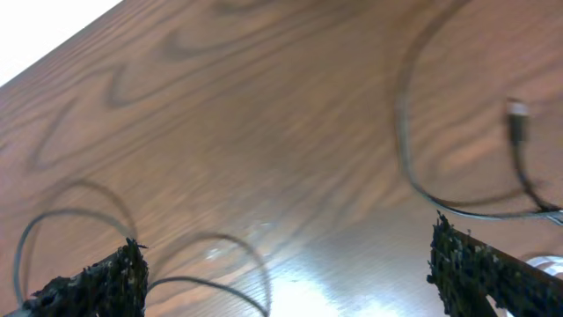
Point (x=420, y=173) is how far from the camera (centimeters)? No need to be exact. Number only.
30

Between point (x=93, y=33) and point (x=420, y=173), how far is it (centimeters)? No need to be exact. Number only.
40

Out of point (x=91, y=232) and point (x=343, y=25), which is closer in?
point (x=343, y=25)

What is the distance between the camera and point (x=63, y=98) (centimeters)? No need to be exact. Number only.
34

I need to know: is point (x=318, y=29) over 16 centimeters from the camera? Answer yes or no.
Yes

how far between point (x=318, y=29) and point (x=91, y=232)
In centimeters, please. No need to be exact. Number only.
36

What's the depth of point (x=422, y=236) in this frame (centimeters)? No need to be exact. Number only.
30

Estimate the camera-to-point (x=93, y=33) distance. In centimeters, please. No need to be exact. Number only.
33

